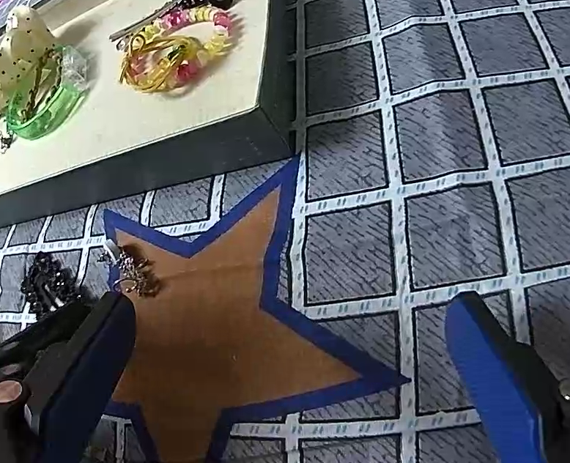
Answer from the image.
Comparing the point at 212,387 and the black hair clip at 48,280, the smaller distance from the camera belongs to the point at 212,387.
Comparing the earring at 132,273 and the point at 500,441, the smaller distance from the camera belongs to the point at 500,441.
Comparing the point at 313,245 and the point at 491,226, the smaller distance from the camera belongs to the point at 491,226.
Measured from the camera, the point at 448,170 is 6.4 inches away.
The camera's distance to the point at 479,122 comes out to 6.4 inches.
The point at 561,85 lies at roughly 6.1 inches from the camera.
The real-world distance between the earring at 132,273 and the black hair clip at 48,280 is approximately 2.5 inches.
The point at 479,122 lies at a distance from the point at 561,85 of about 1.7 inches.
